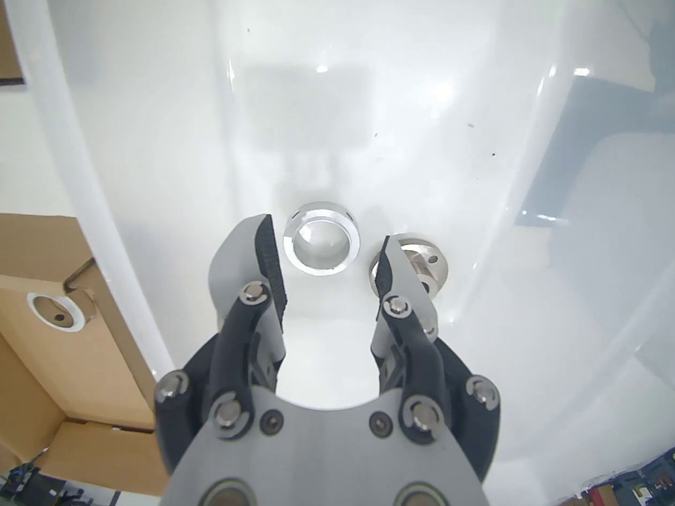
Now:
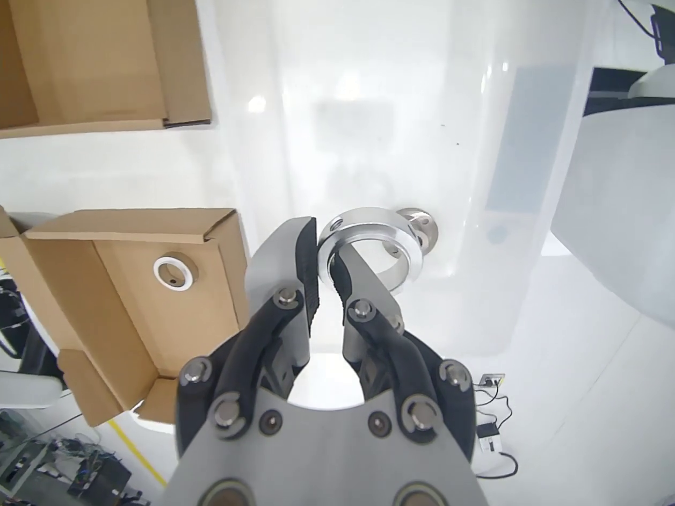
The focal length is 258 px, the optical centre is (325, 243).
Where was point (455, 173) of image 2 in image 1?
[478, 196]
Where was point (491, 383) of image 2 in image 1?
hidden
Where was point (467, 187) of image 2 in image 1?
[490, 217]
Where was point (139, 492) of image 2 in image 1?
[80, 490]
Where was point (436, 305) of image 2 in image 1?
hidden
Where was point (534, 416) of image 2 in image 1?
hidden
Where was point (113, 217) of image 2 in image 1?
out of view
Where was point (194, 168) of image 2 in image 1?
[73, 155]
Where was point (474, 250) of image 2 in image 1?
[482, 294]
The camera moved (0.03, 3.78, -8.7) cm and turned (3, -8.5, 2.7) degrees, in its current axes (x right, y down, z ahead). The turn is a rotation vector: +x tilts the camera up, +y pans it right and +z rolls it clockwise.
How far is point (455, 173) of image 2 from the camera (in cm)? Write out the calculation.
Match in image 1: (478, 196)
Lens distortion: small
With the camera's turn undone = (478, 196) rotated by (-3, 8.5, -2.7) degrees = (531, 197)
Shift in x = 531 − 455 = 76 px
Pixels from centre = 531 − 325 = 206 px
Depth = (focal length × move right − pixels from centre × move ahead) ÷ shift = (258 × 0.03 − 206 × (-8.7)) ÷ 76 = (7.74 − (-1792.2)) ÷ 76 = 1799.94 ÷ 76 = 23.7 cm
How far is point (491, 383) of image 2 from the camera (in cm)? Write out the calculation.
Match in image 1: hidden, so can't triangulate
Estimated depth ≈ 143.5 cm
